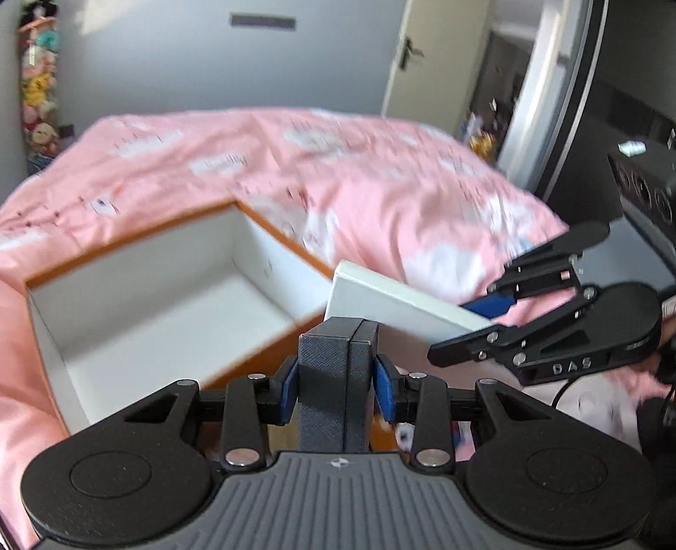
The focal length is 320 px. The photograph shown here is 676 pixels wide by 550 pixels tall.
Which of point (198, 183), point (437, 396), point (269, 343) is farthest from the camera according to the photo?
point (198, 183)

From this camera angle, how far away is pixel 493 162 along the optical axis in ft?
11.882

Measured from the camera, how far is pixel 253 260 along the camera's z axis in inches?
17.55

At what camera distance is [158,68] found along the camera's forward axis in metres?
1.516

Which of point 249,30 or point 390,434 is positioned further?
point 249,30

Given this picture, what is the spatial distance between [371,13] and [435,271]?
224.4cm

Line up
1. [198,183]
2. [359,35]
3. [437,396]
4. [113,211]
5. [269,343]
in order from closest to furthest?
[437,396] < [269,343] < [113,211] < [198,183] < [359,35]

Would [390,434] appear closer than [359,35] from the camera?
Yes

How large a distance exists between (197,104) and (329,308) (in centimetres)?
215.1

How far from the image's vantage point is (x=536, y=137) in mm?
1820

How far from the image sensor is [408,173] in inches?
37.93

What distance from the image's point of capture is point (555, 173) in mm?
1747

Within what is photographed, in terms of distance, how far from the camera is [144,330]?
35.5cm

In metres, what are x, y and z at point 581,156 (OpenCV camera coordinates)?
(1.538, -0.762, 1.524)

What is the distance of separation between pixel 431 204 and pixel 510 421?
54.8 cm

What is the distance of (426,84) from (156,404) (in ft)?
8.751

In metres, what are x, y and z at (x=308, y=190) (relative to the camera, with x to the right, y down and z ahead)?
(-0.060, -0.171, 0.646)

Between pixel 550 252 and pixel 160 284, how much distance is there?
440 millimetres

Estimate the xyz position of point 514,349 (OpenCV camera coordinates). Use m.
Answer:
(0.099, 0.041, 0.159)

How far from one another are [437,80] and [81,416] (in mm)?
2755

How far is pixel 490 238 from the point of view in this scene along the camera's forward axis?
474 millimetres

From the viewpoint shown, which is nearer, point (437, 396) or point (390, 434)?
point (437, 396)

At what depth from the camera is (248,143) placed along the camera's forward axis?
821mm
